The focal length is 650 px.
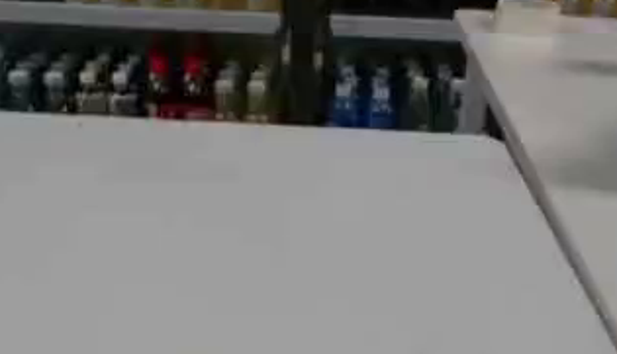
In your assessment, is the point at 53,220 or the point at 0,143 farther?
the point at 0,143

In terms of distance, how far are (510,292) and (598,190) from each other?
190 mm

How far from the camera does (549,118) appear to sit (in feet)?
2.282

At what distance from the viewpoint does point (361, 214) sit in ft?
1.602

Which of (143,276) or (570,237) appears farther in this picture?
(570,237)

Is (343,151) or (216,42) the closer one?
(343,151)

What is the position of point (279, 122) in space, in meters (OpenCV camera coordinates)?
(-0.063, -0.116, 1.447)

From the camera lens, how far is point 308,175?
54.4 cm

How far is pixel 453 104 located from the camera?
139.1 cm

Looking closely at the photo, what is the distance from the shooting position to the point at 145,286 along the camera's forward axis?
39.8 centimetres

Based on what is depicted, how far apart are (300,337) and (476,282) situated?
12.7cm

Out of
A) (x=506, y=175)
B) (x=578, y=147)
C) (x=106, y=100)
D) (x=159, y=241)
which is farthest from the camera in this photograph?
(x=106, y=100)

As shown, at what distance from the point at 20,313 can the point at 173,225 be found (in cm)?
12.4

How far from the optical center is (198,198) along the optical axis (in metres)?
0.502

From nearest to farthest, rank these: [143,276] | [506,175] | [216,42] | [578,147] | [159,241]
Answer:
1. [143,276]
2. [159,241]
3. [506,175]
4. [578,147]
5. [216,42]

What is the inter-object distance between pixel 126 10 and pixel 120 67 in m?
0.173

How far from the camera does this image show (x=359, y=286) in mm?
404

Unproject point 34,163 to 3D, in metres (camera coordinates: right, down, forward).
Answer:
(-0.224, -0.010, 0.545)

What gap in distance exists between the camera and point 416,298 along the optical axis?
0.395 metres

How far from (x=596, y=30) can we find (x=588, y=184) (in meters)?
0.621

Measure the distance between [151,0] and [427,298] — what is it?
1.099m

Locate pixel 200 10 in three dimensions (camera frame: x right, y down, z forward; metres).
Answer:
(-0.209, -0.321, 1.322)

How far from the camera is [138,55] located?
1507 mm
